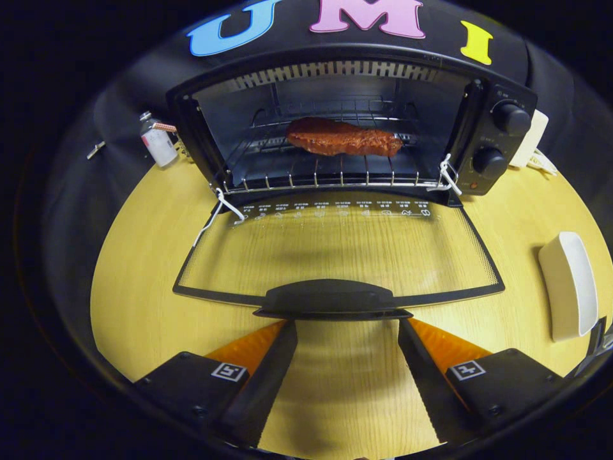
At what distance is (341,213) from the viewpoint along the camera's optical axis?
8.85 inches

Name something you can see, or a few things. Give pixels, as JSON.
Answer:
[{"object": "table", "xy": [136, 287]}, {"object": "toaster oven", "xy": [351, 124]}, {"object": "wire rack", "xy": [328, 176]}, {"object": "white ties", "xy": [446, 176]}, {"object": "white dish", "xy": [567, 284]}]

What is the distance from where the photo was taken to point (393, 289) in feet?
0.532

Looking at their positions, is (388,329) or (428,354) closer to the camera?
(428,354)

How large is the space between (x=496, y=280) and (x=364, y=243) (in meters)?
0.147

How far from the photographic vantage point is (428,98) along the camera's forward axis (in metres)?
0.163

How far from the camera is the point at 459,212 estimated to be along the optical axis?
194mm

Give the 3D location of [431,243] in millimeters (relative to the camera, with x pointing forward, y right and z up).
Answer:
(180, 122, -14)

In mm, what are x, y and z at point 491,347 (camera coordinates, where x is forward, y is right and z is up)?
(99, 157, -121)

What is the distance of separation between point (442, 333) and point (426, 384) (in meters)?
0.043

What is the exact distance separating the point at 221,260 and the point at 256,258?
4.5cm

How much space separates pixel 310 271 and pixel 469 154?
0.201 meters

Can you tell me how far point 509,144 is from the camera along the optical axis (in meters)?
0.114

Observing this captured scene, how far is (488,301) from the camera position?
12.9 centimetres

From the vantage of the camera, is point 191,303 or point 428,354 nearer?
point 428,354

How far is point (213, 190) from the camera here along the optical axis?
0.229m

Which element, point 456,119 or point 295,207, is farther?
point 295,207

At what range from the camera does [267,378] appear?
0.241 ft
